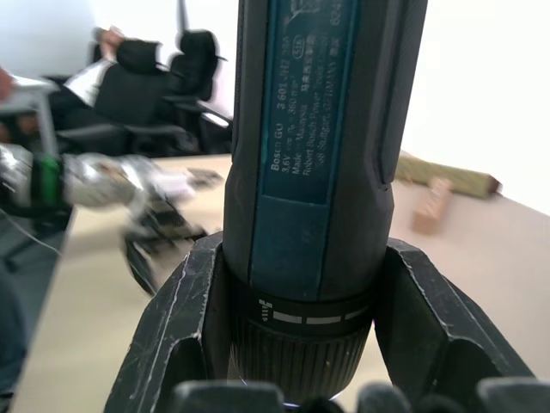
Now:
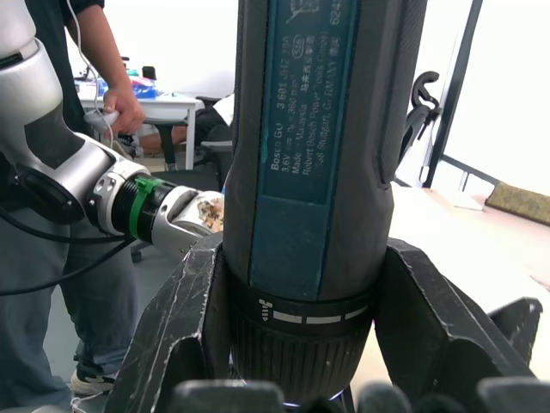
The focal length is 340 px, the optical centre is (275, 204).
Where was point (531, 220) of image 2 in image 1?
hidden
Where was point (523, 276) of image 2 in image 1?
hidden
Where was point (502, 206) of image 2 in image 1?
hidden
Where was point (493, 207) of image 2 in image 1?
hidden
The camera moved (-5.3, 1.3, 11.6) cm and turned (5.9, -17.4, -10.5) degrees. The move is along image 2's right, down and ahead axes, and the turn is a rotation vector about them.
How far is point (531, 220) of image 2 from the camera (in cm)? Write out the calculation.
Same point in image 1: hidden, so can't triangulate
Estimated depth ≈ 59.9 cm
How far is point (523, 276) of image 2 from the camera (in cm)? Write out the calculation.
Same point in image 1: hidden, so can't triangulate
Estimated depth ≈ 39.3 cm
